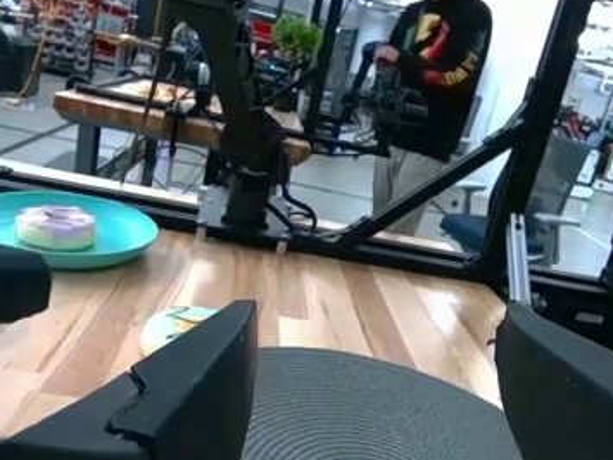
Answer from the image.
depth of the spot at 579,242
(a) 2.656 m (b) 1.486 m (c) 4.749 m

(a)

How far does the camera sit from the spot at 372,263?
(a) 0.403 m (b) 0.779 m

(b)

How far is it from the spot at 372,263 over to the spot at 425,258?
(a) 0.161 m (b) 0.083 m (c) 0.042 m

(b)

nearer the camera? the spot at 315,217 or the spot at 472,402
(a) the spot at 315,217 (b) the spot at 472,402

(b)

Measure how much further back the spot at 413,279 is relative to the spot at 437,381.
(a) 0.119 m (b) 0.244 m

(b)

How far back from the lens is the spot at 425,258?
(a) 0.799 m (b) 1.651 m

(a)

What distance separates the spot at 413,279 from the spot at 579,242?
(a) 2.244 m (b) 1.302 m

(a)

